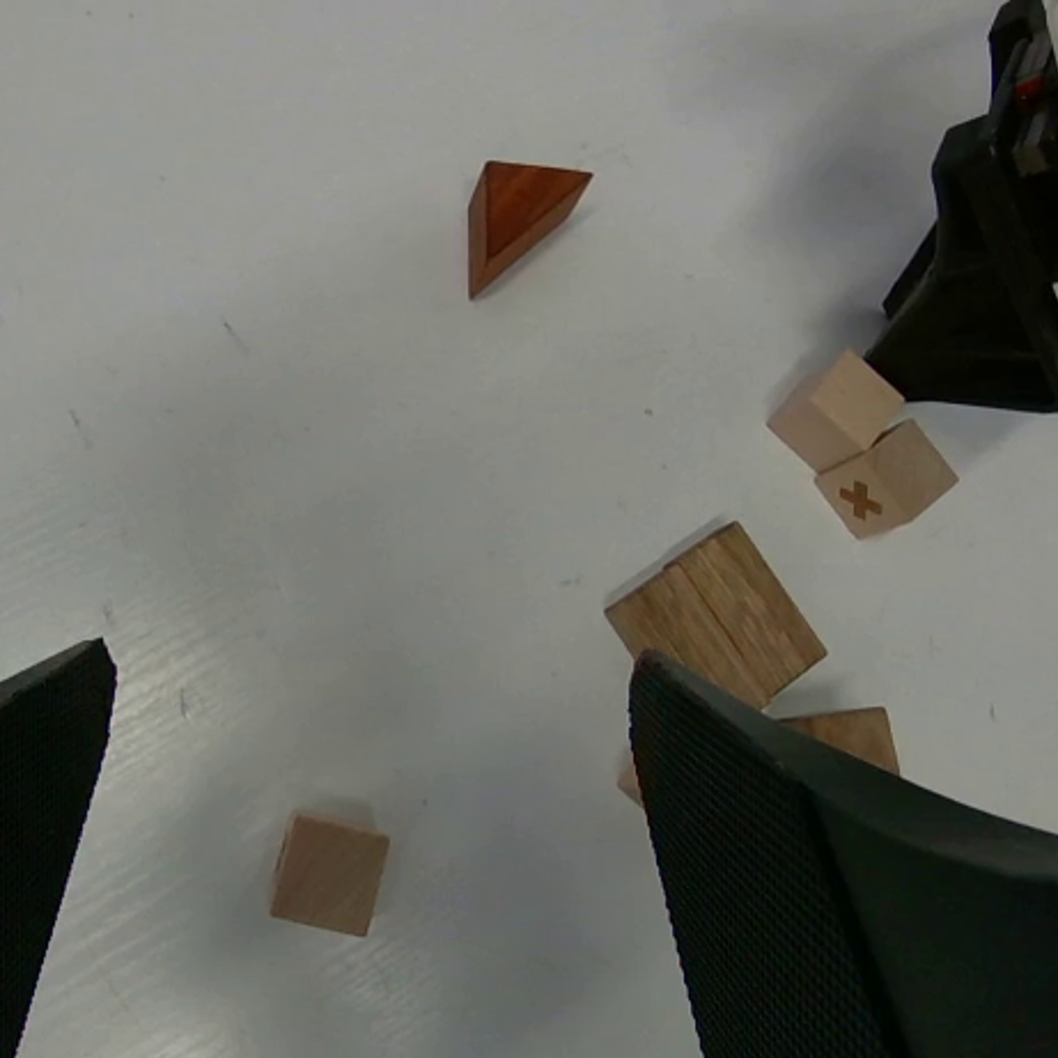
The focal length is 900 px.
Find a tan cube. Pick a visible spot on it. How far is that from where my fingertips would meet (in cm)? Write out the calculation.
Where the fingertips would meet: at (364, 663), depth: about 14.9 cm
Tan cube: at (900, 476), depth: about 33.0 cm
Ahead = object depth - fingertip depth = 33.0 - 14.9 = 18.1 cm
Right of the fingertips: about 19.1 cm
Down from the fingertips: about -4.7 cm
Distance = sqrt(ahead^2 + right^2 + down^2) = sqrt(18.1^2 + 19.1^2 + (-4.7)^2) = 26.7 cm
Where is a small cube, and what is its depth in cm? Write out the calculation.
Position in the image: (834, 414)
Opposite edges: (805, 382), (868, 445)
Span in the image = sqrt((868 - 805)^2 + (445 - 382)^2) = 89 px
Actual span: about 3.3 cm
Distance from the camera = focal length * actual span / span in the image = 900 * 3.3 / 89 = 33.4 cm
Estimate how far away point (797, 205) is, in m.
0.385
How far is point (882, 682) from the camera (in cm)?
34.4
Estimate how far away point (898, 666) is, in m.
0.347
